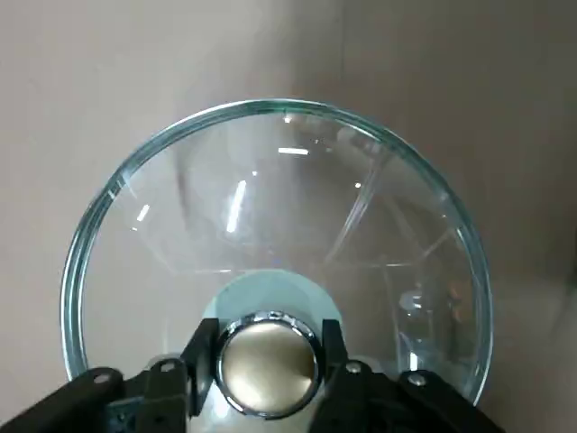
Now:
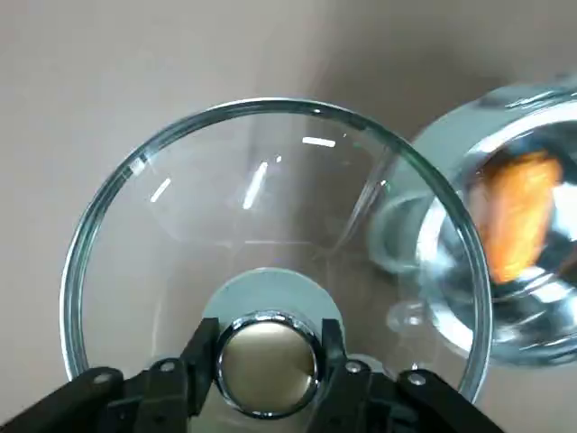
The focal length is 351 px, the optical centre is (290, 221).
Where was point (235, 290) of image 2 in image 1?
moved
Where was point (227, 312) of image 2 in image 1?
moved
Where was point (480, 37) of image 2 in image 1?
out of view
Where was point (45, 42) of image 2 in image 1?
[56, 38]
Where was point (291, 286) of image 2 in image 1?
moved
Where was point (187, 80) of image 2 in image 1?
[261, 58]
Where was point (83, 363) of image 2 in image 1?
moved
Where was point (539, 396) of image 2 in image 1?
out of view
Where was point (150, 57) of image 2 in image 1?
[202, 32]
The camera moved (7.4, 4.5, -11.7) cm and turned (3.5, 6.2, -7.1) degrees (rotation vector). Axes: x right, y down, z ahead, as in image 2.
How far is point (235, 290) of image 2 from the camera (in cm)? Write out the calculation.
In image 1: it moved, so can't triangulate
Estimated depth ≈ 15.0 cm
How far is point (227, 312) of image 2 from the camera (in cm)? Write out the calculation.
In image 1: it moved, so can't triangulate
Estimated depth ≈ 14.1 cm
